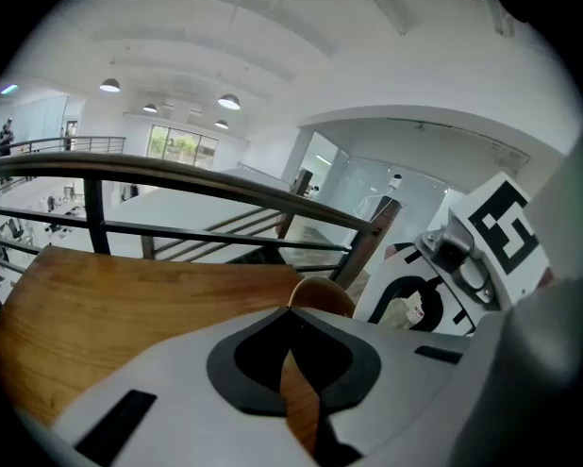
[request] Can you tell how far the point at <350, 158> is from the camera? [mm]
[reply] Around 3585 mm.
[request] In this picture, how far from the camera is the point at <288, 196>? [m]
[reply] Around 0.548 m.
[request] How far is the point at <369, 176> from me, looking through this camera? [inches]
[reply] Around 124.6 in.
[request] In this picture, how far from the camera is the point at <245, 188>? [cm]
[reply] Around 45.1 cm.
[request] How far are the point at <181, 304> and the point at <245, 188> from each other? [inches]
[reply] Around 15.4 in.
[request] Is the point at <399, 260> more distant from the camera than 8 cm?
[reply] Yes.
